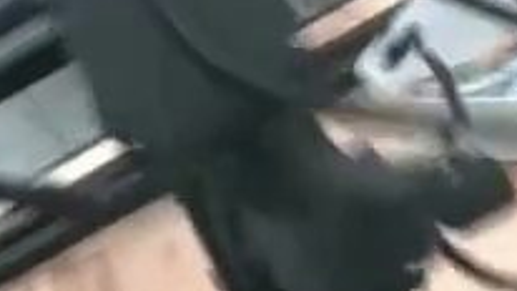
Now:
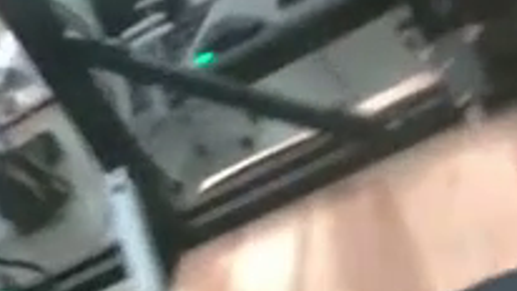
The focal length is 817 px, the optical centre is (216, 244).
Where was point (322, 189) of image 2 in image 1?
[43, 263]
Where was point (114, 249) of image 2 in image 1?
out of view
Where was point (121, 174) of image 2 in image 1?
out of view
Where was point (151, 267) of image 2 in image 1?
out of view
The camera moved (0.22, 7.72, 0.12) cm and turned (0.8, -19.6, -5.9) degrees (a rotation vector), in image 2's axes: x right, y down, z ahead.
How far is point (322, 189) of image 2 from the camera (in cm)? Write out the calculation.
Same point in image 1: (43, 263)
Lens distortion: small
With the camera's turn undone = (43, 263) rotated by (-0.8, 19.6, 5.9) degrees = (324, 271)
Parallax in y = 271 − 189 = 82 px
Pixels from centre = 271 − 244 = 27 px
Depth = (focal length × move down − pixels from centre × move ahead) ÷ parallax = (817 × 7.72 − 27 × 0.12) ÷ 82 = (6307.24 − 3.24) ÷ 82 = 6304 ÷ 82 = 76.9 cm
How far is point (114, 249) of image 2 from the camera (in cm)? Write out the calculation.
Same point in image 1: out of view, so can't triangulate
Depth ≈ 87.3 cm
